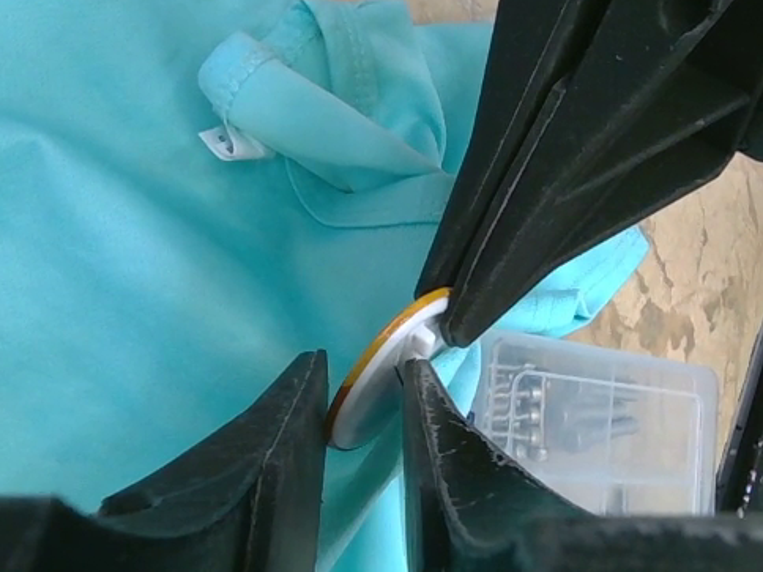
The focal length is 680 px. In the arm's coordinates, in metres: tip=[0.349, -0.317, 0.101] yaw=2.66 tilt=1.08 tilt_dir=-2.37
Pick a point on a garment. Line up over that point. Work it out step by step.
Garment: pixel (30, 289)
Spot straight below the gripper: (249, 366)
Offset right in the image ≈ -0.063 m
Offset up in the image ≈ 0.020 m
Image right, in the arm's axes = (cos(yaw), sin(yaw)) = (cos(2.66), sin(2.66)) = (-0.886, 0.463)
Image up, in the arm's axes = (-sin(yaw), cos(yaw)) = (-0.463, -0.886)
Move = offset right × image right + offset up × image up = -0.063 × (-0.886, 0.463) + 0.020 × (-0.463, -0.886) = (0.047, -0.047) m
Target = tip + move = (0.349, -0.317) + (0.047, -0.047) = (0.396, -0.364) m
Length of the move = √(0.047² + (-0.047)²) = 0.066 m
Lined up before moving (within 0.02 m)? 0.066 ≥ 0.02, so no
